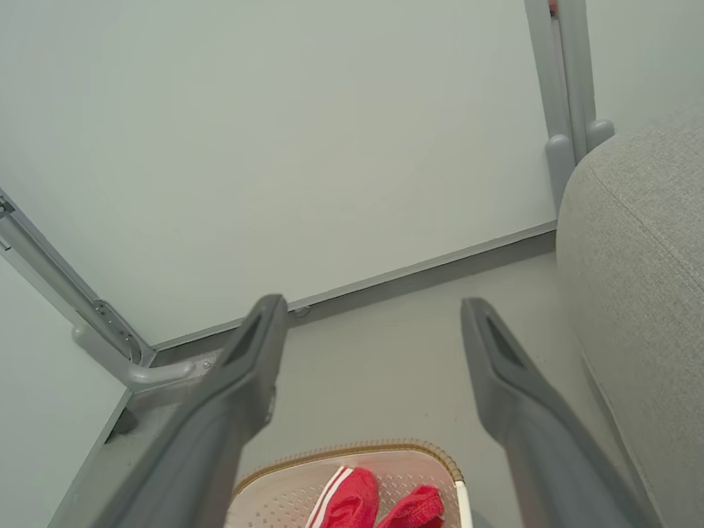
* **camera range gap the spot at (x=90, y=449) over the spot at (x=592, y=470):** 72.6 cm
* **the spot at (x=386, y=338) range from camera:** 83.7 cm
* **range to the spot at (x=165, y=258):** 88.2 cm
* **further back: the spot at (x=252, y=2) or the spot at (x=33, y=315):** The spot at (x=33, y=315)
